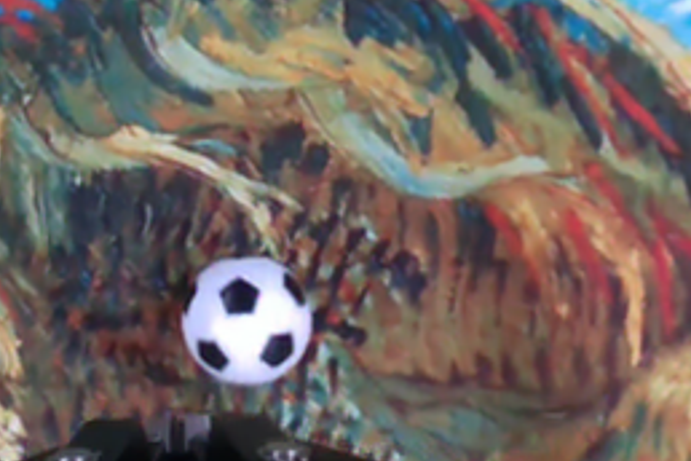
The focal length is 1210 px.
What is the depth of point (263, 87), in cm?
35.0
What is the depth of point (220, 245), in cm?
35.3
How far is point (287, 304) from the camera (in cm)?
32.5
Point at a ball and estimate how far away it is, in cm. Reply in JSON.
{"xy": [245, 312], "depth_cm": 32.3}
